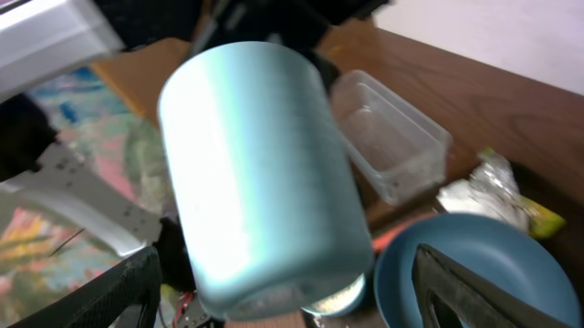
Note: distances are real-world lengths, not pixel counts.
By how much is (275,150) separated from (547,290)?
402 mm

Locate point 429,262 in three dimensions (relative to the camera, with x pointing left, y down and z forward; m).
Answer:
(-0.039, 0.028, 0.082)

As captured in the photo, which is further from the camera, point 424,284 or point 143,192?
point 143,192

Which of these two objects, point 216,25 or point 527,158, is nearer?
point 216,25

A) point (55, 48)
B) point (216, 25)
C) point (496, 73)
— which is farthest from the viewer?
point (496, 73)

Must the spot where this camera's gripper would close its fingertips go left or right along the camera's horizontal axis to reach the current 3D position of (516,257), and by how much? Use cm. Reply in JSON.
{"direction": "right", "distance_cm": 28.0}

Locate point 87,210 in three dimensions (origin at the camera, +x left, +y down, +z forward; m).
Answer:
(0.259, 0.062, 0.377)

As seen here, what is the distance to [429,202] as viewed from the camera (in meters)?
0.484

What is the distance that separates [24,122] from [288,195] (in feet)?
1.248

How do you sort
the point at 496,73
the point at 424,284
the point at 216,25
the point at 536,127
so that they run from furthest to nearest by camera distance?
the point at 496,73
the point at 536,127
the point at 216,25
the point at 424,284

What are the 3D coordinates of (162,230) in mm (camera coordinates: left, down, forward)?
(209, 112, 489)

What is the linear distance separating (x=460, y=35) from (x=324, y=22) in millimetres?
655

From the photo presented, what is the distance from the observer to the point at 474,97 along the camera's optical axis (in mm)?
602

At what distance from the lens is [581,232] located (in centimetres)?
37.2

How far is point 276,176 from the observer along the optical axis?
8.5cm

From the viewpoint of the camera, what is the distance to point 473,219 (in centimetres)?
39.4

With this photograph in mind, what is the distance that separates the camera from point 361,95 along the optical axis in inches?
27.66

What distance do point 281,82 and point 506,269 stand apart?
418mm

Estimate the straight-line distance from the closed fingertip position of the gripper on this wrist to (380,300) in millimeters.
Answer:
342

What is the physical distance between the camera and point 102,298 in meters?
0.065

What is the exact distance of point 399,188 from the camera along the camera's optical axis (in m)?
0.476

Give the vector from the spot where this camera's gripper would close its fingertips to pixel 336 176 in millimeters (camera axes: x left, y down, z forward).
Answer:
(-15, -30, 1)

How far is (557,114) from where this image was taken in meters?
0.499

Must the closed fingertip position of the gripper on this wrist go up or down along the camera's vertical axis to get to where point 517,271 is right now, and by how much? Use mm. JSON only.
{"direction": "down", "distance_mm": 98}

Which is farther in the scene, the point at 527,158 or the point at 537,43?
the point at 537,43

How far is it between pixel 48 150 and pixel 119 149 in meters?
0.669

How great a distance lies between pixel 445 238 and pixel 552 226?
12.3cm
